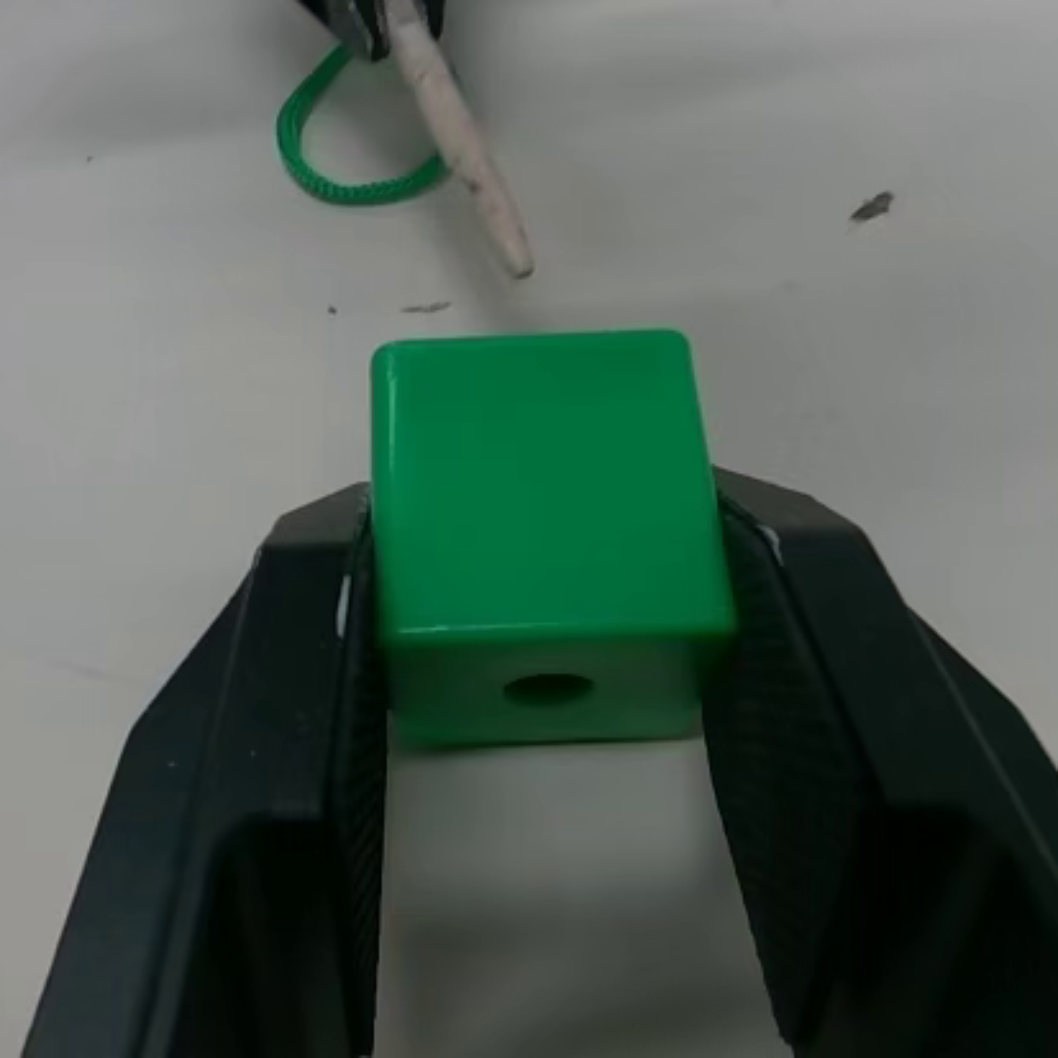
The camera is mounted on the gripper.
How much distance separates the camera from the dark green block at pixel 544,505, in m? 0.079 m
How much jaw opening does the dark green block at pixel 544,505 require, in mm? 27 mm
